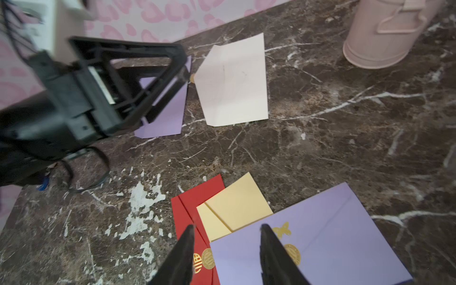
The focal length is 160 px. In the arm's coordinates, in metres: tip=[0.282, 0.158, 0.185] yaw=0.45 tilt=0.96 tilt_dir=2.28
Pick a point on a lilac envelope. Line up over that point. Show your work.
Lilac envelope: at (167, 125)
Where the gripper would land: (265, 229)
Gap right in the image ≈ -0.213 m
Gap up in the image ≈ 0.206 m
Image right, in the arm's axes = (cos(yaw), sin(yaw)) = (cos(0.45), sin(0.45)) = (0.900, 0.435)
Image up, in the arm's axes = (-sin(yaw), cos(yaw)) = (-0.435, 0.900)
Move = gap right · image right + gap up · image up = -0.213 · (0.900, 0.435) + 0.206 · (-0.435, 0.900) = (-0.281, 0.093) m
Target = tip + move = (0.282, 0.158) + (-0.281, 0.093) = (0.001, 0.251) m
Length of the move = √((-0.281)² + 0.093²) = 0.296 m
Lined up before moving (within 0.02 m)? 0.296 ≥ 0.02, so no
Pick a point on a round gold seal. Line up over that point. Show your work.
Round gold seal: at (206, 256)
Where the gripper would land: (265, 229)
Gap right in the image ≈ -0.097 m
Gap up in the image ≈ -0.038 m
Image right, in the arm's axes = (cos(yaw), sin(yaw)) = (cos(0.45), sin(0.45)) = (0.900, 0.435)
Image up, in the arm's axes = (-sin(yaw), cos(yaw)) = (-0.435, 0.900)
Move = gap right · image right + gap up · image up = -0.097 · (0.900, 0.435) + (-0.038) · (-0.435, 0.900) = (-0.071, -0.076) m
Target = tip + move = (0.282, 0.158) + (-0.071, -0.076) = (0.211, 0.082) m
Length of the move = √((-0.071)² + (-0.076)²) = 0.104 m
Lined up before moving (within 0.02 m)? 0.104 ≥ 0.02, so no
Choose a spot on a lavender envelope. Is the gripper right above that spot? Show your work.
Lavender envelope: at (345, 253)
Where the gripper would land: (265, 229)
Gap right in the image ≈ 0.097 m
Gap up in the image ≈ -0.024 m
Image right, in the arm's axes = (cos(yaw), sin(yaw)) = (cos(0.45), sin(0.45)) = (0.900, 0.435)
Image up, in the arm's axes = (-sin(yaw), cos(yaw)) = (-0.435, 0.900)
Move = gap right · image right + gap up · image up = 0.097 · (0.900, 0.435) + (-0.024) · (-0.435, 0.900) = (0.098, 0.021) m
Target = tip + move = (0.282, 0.158) + (0.098, 0.021) = (0.380, 0.179) m
Length of the move = √(0.098² + 0.021²) = 0.100 m
Lined up (within 0.02 m)? 0.100 ≥ 0.02, so no
